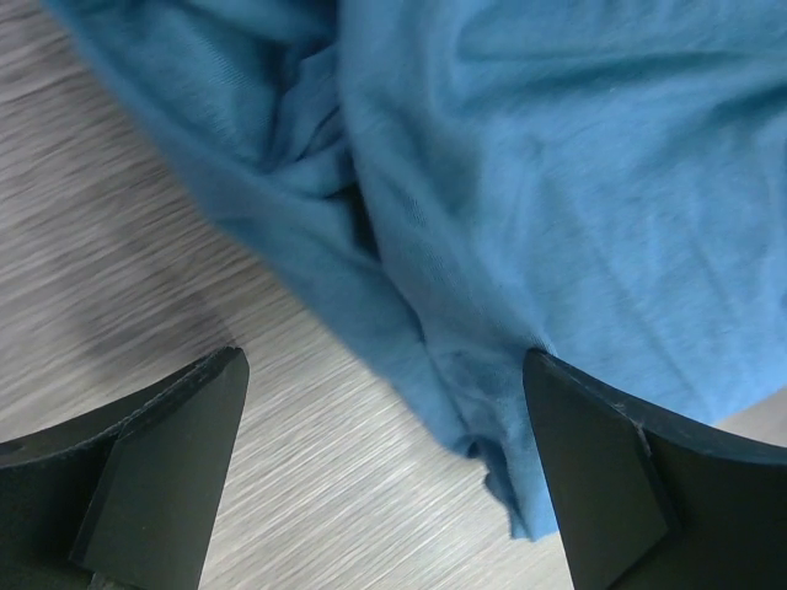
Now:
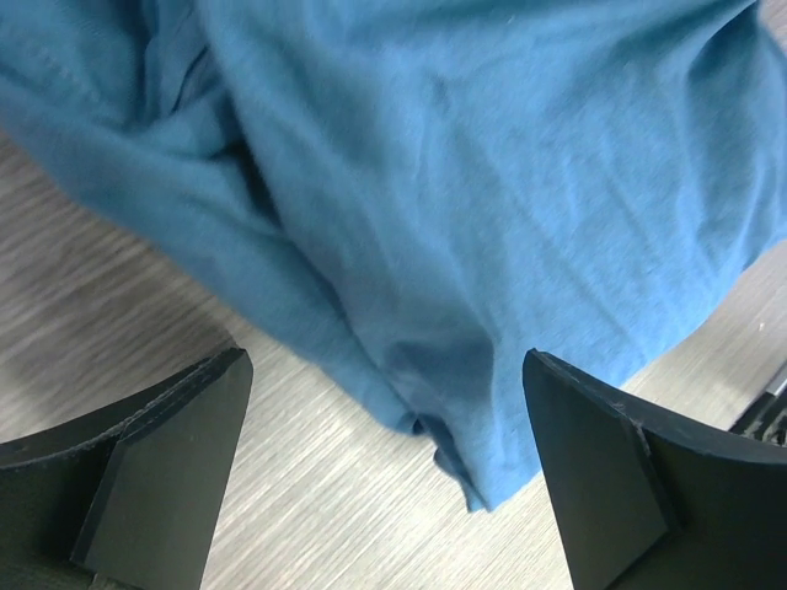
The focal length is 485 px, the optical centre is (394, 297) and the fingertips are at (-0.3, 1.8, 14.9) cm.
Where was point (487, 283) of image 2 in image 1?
[556, 323]
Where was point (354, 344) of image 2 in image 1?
[428, 366]
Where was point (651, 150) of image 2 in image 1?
[741, 212]
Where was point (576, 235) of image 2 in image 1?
[653, 288]
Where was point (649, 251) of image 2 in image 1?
[729, 311]
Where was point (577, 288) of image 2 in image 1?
[648, 339]
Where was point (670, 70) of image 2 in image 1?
[769, 136]
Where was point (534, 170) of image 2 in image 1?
[618, 223]
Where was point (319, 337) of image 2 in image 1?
[396, 356]
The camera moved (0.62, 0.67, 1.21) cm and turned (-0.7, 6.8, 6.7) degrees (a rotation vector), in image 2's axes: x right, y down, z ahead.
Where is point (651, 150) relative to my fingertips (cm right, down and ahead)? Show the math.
Match in image 1: (741, 212)
Lens distortion: small
Without the rotation = (741, 212) rotated by (0.7, -6.8, -6.7) degrees = (650, 178)
Parallax in y = 178 - 150 = 28 px
Pixels from centre = 178 - 297 = -119 px
Depth = (focal length * move down - pixels from centre * move ahead) / parallax = (485 * 0.67 - (-119) * 1.21) / 28 = (324.95 - (-143.99)) / 28 = 468.94 / 28 = 16.7 cm
Right of the camera = (x - centre x) * depth / focal length = (651 - 394) * 16.7 / 485 = 8.8 cm
Down from the camera = (y - centre y) * depth / focal length = (150 - 297) * 16.7 / 485 = -5.1 cm
Offset = (right, down, depth) - fingertips = (8.8, -5.1, 16.7) - (-0.3, 1.8, 14.9) = (9.1, -6.9, 1.8) cm
Is that point where the fingertips would close? no
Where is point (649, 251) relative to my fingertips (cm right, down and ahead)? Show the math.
Match in image 1: (729, 311)
Lens distortion: small
Without the rotation = (729, 311) rotated by (0.7, -6.8, -6.7) degrees = (649, 271)
Parallax in y = 271 - 251 = 20 px
Pixels from centre = 271 - 297 = -26 px
Depth = (focal length * move down - pixels from centre * move ahead) / parallax = (485 * 0.67 - (-26) * 1.21) / 20 = (324.95 - (-31.46)) / 20 = 356.41 / 20 = 17.8 cm
Right of the camera = (x - centre x) * depth / focal length = (649 - 394) * 17.8 / 485 = 9.4 cm
Down from the camera = (y - centre y) * depth / focal length = (251 - 297) * 17.8 / 485 = -1.7 cm
Offset = (right, down, depth) - fingertips = (9.4, -1.7, 17.8) - (-0.3, 1.8, 14.9) = (9.7, -3.5, 2.9) cm
Is that point where the fingertips would close? no
